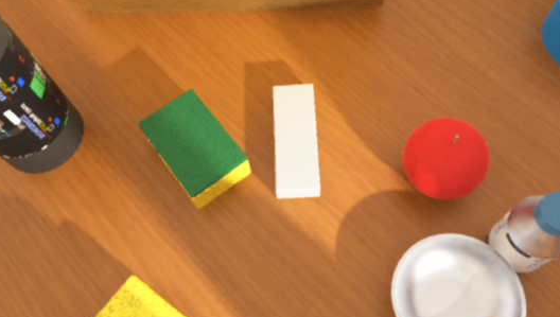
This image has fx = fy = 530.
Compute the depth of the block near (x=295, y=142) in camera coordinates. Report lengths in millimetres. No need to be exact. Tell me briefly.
Seen from the camera, the block near (x=295, y=142) lies at a depth of 510 millimetres.
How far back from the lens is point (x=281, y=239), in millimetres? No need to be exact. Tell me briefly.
Point (x=281, y=239) appears at a camera distance of 493 millimetres.
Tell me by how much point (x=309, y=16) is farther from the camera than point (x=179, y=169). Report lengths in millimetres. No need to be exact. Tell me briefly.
From the camera, point (x=309, y=16) is more distant than point (x=179, y=169) by 110 millimetres.
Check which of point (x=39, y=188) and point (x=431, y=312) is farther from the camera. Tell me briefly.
Looking at point (x=39, y=188) and point (x=431, y=312), the one further back is point (x=39, y=188).
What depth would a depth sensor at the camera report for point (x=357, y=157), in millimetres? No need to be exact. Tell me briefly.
Along the camera's viewing axis, point (x=357, y=157) is 523 millimetres out.
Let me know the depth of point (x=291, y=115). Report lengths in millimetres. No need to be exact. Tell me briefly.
The camera sees point (x=291, y=115) at a depth of 523 millimetres.
